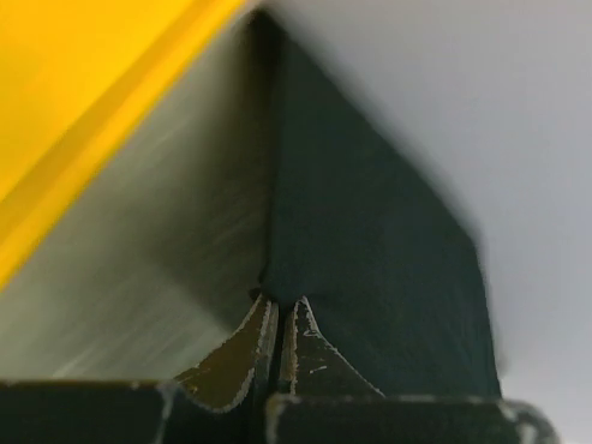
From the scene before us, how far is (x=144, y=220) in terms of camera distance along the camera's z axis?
0.337 m

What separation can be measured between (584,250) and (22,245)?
50.1cm

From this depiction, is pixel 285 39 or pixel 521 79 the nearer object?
pixel 521 79

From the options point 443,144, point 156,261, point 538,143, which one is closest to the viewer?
point 156,261

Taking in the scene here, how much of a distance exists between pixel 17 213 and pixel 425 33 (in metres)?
0.320

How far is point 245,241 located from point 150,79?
0.526ft

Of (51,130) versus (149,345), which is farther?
(149,345)

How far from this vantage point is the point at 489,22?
356 mm

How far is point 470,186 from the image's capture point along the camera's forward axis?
481mm

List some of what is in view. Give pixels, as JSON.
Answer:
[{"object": "cloth", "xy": [368, 245]}]

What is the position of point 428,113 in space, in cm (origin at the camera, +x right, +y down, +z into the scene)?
(12.2, -10.0, 43.8)

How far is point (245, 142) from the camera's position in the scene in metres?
0.414

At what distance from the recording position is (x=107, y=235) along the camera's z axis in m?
0.316

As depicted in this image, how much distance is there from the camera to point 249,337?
102 millimetres

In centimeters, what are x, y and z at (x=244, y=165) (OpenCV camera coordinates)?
(-4.4, -4.9, 41.2)

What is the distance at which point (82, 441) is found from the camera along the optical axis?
0.031 meters

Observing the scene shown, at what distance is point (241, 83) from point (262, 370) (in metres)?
0.365

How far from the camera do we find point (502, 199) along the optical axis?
0.477m
